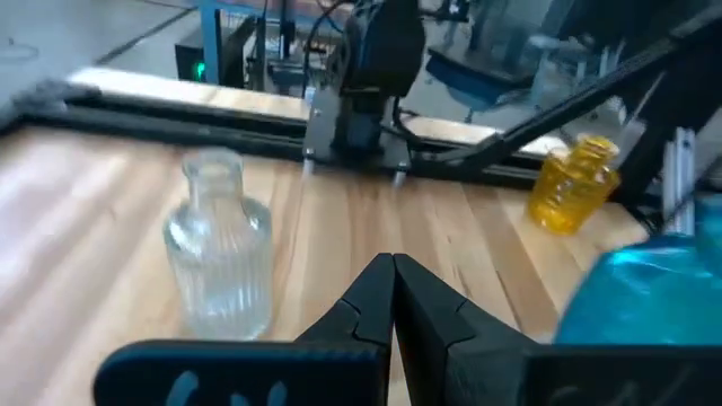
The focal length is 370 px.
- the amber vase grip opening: 3 inches.
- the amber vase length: 4 inches.
